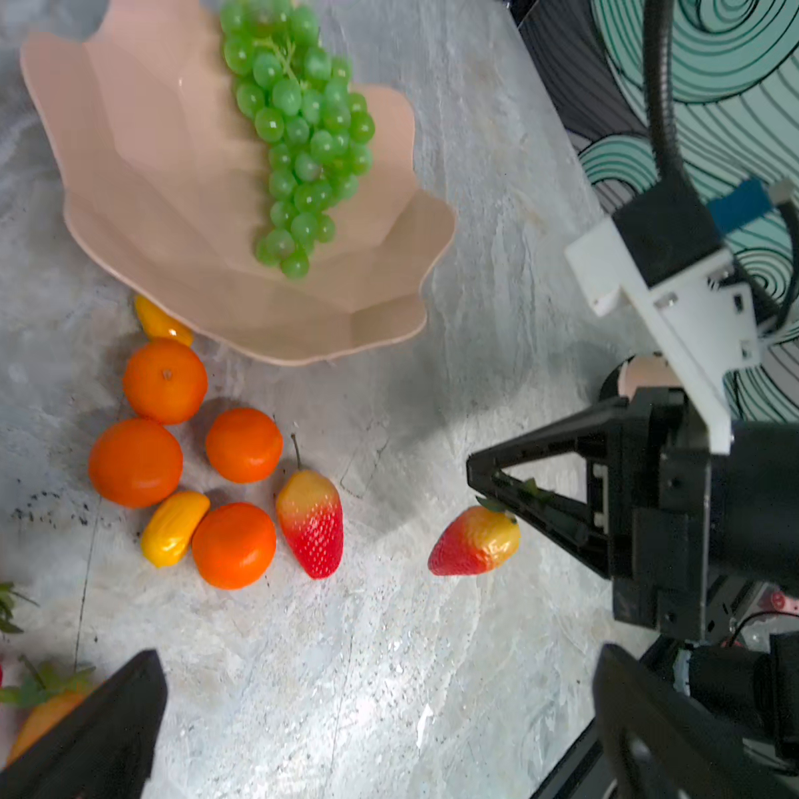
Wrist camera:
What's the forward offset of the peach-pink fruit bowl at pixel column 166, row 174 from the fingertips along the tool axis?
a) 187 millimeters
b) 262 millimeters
b

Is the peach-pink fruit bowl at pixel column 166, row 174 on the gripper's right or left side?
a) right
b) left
b

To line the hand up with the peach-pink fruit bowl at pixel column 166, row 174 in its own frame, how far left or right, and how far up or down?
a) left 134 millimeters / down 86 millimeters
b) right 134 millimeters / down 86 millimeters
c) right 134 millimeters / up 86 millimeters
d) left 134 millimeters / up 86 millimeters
d

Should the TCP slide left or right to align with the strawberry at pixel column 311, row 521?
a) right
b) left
b

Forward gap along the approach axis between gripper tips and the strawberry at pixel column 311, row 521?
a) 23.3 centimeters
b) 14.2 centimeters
b

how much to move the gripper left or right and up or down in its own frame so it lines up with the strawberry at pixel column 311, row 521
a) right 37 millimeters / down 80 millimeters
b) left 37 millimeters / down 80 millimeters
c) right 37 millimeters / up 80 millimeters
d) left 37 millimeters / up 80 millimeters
b

